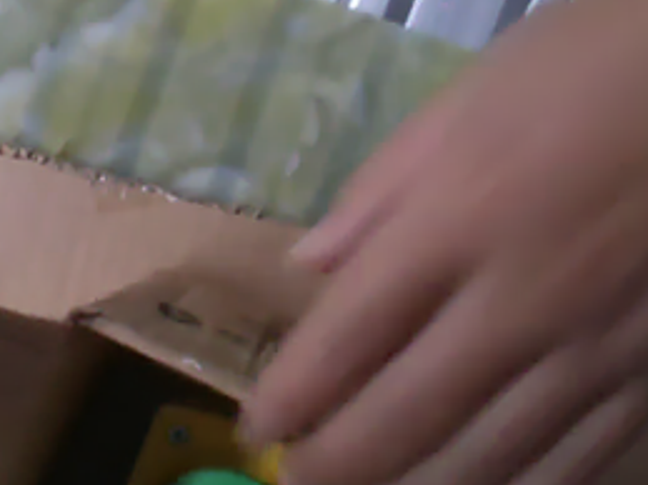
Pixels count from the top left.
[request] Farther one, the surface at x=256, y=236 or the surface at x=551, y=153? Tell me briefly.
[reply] I think the surface at x=256, y=236.
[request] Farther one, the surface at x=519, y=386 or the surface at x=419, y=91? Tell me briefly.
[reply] I think the surface at x=419, y=91.
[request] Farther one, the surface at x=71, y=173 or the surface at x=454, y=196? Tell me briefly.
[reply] I think the surface at x=71, y=173.
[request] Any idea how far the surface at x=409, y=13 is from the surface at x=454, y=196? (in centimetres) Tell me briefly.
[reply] ~20.6 centimeters
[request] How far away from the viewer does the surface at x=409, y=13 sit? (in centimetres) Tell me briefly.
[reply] It's 43.4 centimeters away.
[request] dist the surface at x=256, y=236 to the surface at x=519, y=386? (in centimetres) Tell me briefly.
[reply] Roughly 19.4 centimeters in a straight line.
